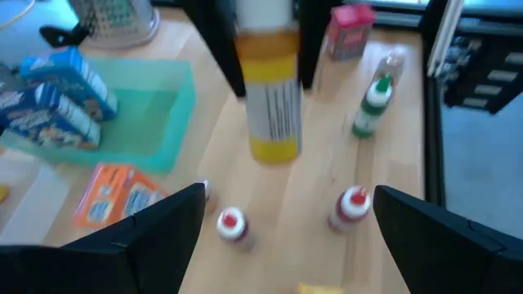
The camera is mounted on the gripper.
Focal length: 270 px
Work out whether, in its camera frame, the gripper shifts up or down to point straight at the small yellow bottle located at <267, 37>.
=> up
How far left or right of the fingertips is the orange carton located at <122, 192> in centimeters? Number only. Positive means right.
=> -16.1
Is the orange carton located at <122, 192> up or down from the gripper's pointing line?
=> down
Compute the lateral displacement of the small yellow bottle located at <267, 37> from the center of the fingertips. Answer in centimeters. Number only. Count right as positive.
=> -0.9
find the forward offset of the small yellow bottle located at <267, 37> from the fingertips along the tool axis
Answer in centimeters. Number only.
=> 2.9
